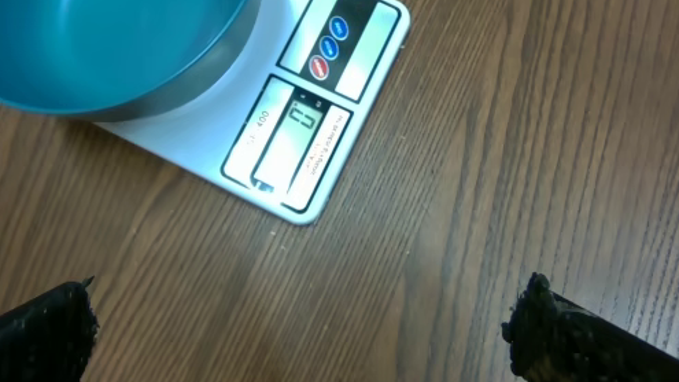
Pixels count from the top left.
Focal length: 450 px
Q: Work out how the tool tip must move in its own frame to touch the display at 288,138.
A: Left: 0.5 in, down: 1.4 in and forward: 6.6 in.
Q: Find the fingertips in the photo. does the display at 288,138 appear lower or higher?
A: Higher.
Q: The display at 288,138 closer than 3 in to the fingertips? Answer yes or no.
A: No.
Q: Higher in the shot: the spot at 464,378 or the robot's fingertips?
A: The robot's fingertips.
